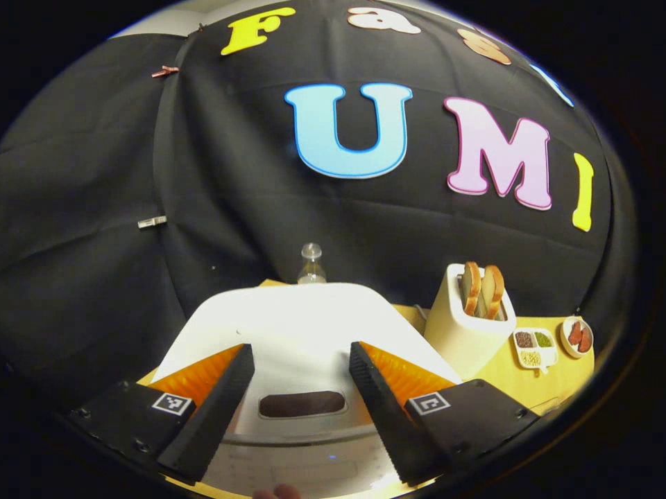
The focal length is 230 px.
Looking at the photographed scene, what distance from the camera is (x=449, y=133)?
1.356ft

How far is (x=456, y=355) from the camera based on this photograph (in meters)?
0.28

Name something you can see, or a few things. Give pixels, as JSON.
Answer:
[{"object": "rice cooker", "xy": [297, 326]}]

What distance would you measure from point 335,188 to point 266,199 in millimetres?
195

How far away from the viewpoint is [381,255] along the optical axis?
0.59 m

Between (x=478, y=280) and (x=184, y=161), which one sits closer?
(x=478, y=280)

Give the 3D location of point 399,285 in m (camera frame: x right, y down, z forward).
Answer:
(0.194, 0.116, 0.608)

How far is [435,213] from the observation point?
50.7cm

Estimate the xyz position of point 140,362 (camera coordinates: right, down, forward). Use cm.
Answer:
(-74.3, 52.8, 52.0)

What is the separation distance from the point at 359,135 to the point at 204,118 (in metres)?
0.47

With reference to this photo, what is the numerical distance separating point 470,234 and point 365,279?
1.069ft

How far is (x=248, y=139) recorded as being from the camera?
1.682 feet

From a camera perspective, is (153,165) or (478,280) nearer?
(478,280)

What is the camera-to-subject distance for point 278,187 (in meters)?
0.56

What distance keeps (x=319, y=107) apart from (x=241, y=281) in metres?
0.66

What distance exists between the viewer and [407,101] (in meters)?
0.40

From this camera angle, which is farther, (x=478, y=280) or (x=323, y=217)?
(x=323, y=217)

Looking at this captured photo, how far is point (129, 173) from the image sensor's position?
1.478 feet
